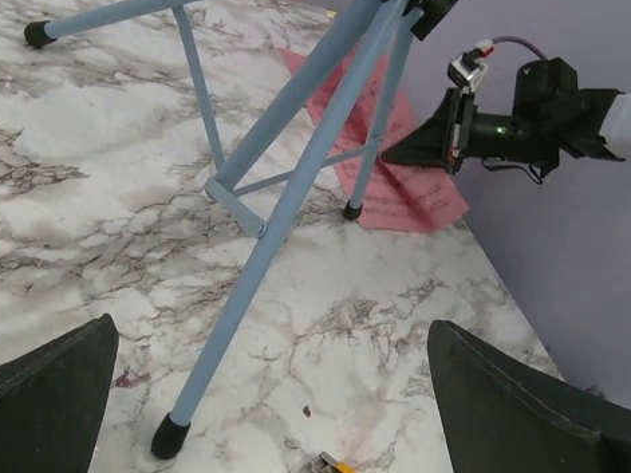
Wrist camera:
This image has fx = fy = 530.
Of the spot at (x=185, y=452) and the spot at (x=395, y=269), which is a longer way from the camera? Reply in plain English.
the spot at (x=395, y=269)
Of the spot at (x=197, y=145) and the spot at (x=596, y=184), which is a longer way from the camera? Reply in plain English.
the spot at (x=596, y=184)
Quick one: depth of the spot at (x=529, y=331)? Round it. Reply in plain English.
74 centimeters from the camera.
